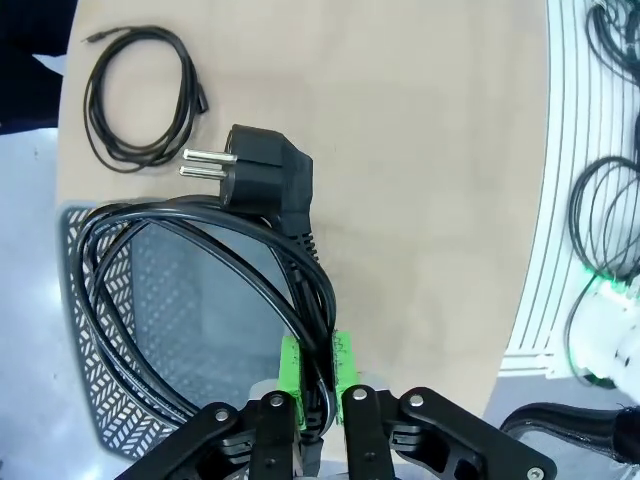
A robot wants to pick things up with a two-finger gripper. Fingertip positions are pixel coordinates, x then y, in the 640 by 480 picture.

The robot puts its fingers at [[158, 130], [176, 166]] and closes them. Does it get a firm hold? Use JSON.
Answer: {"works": true}

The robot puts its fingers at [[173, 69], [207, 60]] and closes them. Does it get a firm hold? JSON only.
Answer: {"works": true}

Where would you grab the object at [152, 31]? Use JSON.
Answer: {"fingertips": [[159, 98], [222, 79]]}

